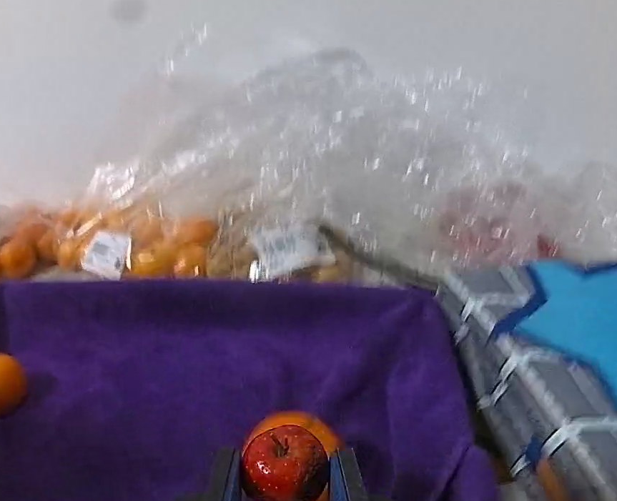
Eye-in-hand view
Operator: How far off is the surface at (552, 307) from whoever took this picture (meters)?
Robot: 0.222 m.
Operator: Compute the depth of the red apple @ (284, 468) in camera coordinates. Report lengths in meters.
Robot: 0.125 m.
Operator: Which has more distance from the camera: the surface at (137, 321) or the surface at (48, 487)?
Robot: The surface at (137, 321).
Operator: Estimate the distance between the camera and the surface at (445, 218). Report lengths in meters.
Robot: 0.341 m.
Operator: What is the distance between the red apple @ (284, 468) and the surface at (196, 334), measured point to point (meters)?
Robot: 0.161 m.
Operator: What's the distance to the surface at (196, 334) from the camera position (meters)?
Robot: 0.271 m.
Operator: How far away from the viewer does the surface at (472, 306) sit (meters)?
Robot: 0.213 m.
